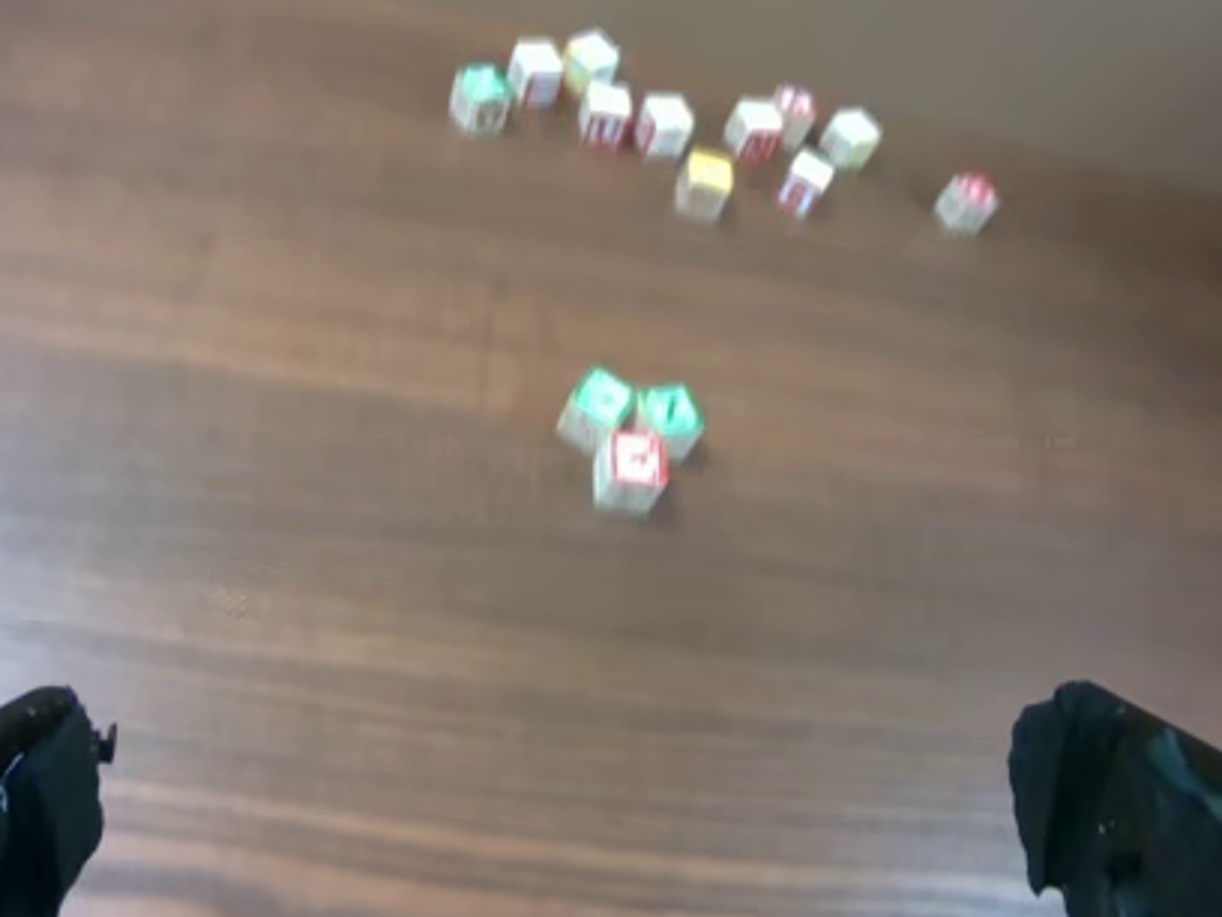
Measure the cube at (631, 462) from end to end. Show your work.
Real size ≈ 4.5 cm
Edge pixels: (631, 430), (631, 513)
Size in pixels = 513 - 430 = 83 px
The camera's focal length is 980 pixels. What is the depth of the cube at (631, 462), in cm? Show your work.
Distance = focal length · real size / size in pixels = 980 · 4.5 / 83 = 53.1 cm
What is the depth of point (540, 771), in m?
0.429
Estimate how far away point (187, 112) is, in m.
0.617
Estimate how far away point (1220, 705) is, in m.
0.555
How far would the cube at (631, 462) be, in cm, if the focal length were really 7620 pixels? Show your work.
Distance = focal length · real size / size in pixels = 7620 · 4.5 / 83 = 413.1 cm
